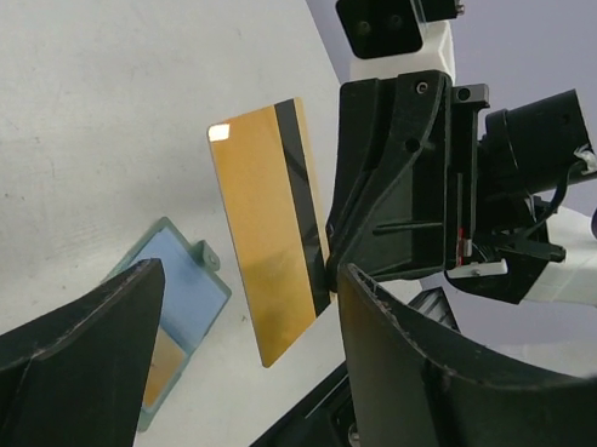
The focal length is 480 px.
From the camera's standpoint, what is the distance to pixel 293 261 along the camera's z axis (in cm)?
16.9

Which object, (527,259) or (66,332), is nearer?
(66,332)

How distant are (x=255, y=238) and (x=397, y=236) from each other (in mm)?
102

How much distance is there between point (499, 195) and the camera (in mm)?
318

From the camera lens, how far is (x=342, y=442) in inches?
21.33

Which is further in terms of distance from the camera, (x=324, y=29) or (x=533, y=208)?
(x=324, y=29)

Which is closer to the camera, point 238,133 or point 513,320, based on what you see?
point 238,133

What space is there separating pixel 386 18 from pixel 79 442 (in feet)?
0.792

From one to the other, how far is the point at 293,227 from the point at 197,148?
14.34 inches

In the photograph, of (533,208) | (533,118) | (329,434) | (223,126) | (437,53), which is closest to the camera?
(223,126)

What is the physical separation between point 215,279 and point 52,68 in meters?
0.241

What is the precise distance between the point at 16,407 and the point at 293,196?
0.117 m

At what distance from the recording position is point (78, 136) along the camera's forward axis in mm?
397

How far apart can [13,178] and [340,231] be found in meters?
0.273

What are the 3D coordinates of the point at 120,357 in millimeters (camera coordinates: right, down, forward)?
(-40, 30, 105)

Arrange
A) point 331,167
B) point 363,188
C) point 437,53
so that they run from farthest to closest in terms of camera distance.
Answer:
point 331,167, point 437,53, point 363,188

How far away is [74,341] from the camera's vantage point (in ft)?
0.268

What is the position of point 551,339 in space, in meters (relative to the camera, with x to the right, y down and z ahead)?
(0.400, 0.185, 0.782)

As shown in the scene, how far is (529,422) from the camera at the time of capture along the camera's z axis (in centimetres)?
4.7

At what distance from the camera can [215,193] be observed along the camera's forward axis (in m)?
0.507

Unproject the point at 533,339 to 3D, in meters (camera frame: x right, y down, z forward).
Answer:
(0.379, 0.188, 0.797)

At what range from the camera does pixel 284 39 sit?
0.727 m

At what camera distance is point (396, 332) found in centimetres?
9.2
